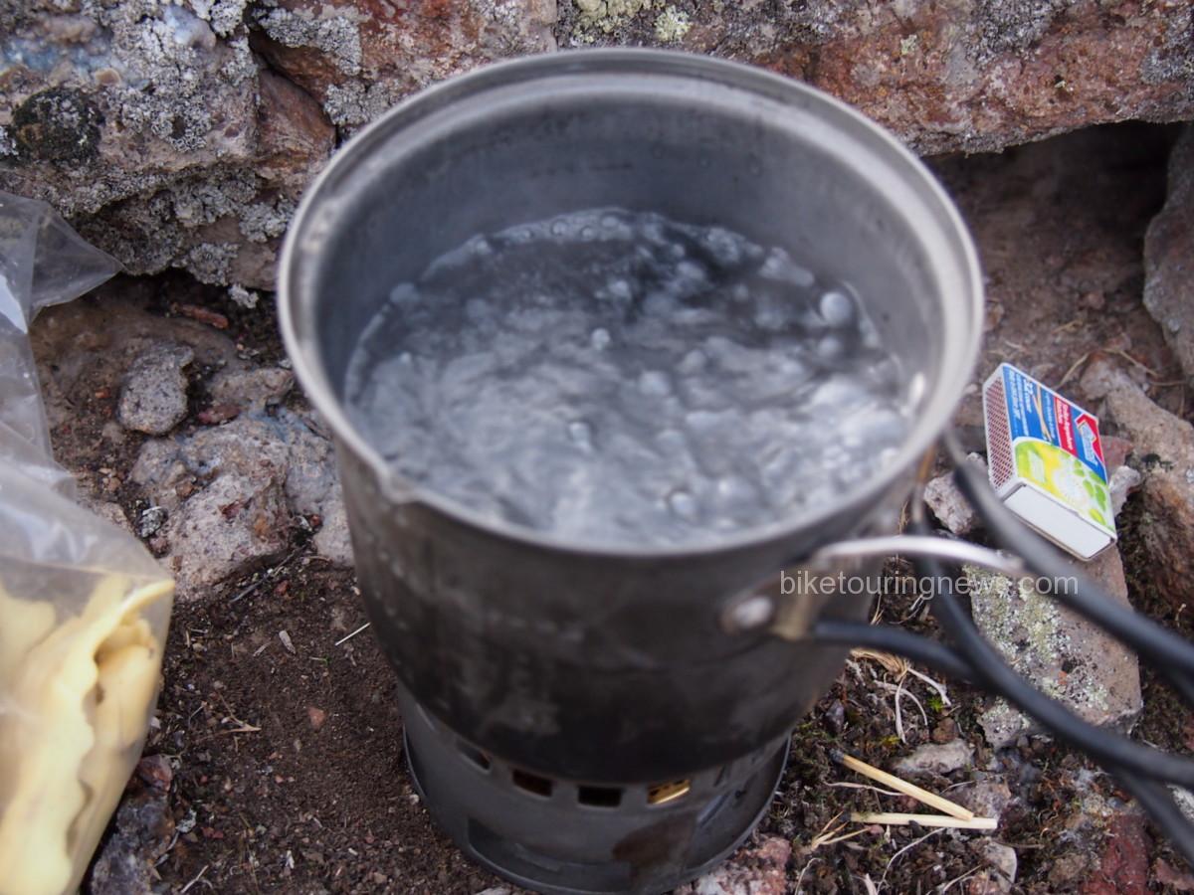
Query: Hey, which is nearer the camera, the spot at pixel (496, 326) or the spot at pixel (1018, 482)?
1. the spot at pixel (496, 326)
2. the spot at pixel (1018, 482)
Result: 1.
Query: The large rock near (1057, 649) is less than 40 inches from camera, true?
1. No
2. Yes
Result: 2.
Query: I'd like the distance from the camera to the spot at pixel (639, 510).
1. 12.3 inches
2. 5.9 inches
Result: 1.
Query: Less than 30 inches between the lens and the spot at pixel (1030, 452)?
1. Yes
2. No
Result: 1.
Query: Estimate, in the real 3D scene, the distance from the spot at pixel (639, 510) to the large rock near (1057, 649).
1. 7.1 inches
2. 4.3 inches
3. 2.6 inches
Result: 1.
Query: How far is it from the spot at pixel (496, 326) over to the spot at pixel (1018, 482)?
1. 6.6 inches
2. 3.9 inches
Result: 1.
